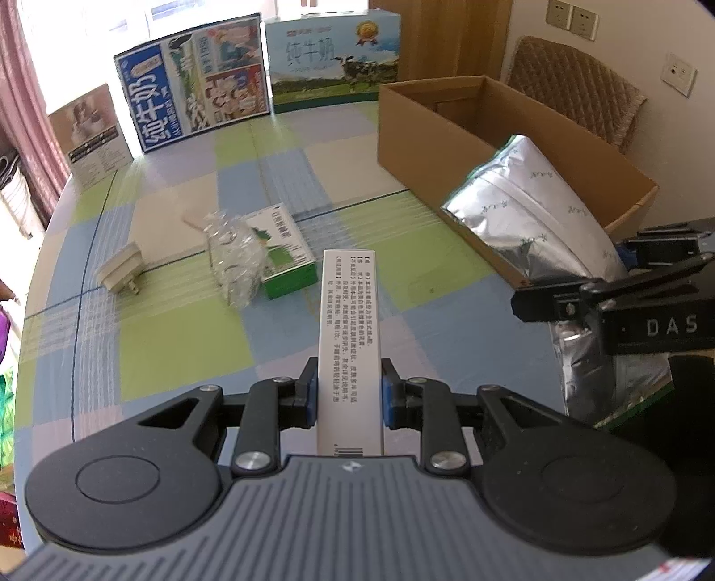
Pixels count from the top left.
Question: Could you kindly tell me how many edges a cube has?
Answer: A cube has twelve edges.

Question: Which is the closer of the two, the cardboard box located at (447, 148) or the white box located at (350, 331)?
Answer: The white box, I think.

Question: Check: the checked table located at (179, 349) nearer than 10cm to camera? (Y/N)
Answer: N

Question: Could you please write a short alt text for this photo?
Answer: A black robotic gripper holds a slim white box with printed text over a table scattered with packages.

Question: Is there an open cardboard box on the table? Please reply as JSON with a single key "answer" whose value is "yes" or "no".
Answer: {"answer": "yes"}

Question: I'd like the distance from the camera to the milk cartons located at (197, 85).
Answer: Around 48.6cm.

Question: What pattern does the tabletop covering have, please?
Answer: Checks in blue, green and beige

